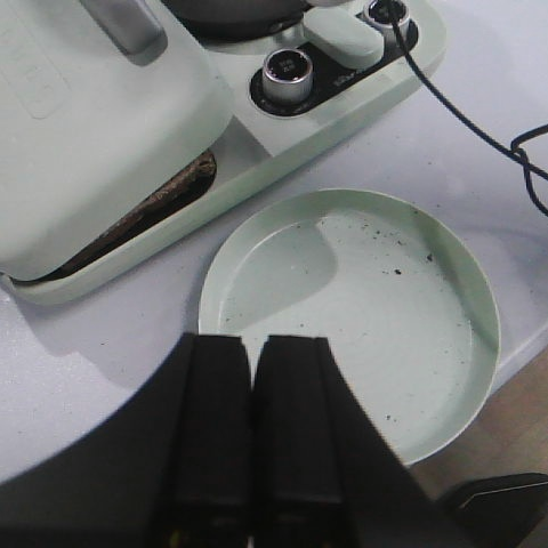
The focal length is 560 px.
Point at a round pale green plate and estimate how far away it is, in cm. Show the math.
Pixel: (466, 343)
Edge pixels: (241, 226), (490, 387)
Apparent span = √((490 − 241)² + (387 − 226)²) = 297 px
True span ≈ 18.3 cm
Depth = focal length × true span ÷ apparent span = 560 × 18.3 ÷ 297 = 34.5 cm
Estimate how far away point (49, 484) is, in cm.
6.4
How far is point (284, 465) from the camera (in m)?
0.072
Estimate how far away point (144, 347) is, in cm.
36.9
